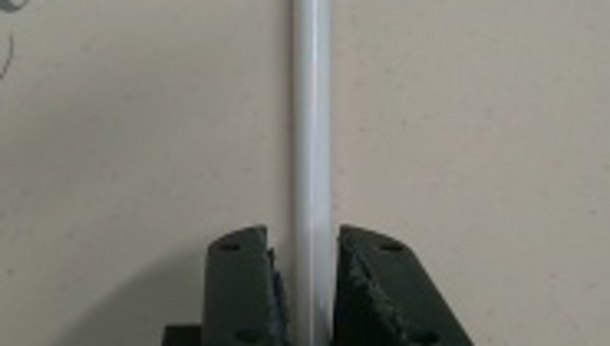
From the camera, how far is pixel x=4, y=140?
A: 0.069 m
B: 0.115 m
B
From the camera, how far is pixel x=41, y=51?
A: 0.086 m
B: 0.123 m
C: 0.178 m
B
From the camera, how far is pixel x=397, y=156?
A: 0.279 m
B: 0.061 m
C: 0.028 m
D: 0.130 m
D
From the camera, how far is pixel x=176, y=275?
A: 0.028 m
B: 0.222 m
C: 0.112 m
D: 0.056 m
C
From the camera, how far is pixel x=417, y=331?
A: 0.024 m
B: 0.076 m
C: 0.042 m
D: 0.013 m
B
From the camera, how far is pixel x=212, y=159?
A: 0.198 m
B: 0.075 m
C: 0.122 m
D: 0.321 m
C
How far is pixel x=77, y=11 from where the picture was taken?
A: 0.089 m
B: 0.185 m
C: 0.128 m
C
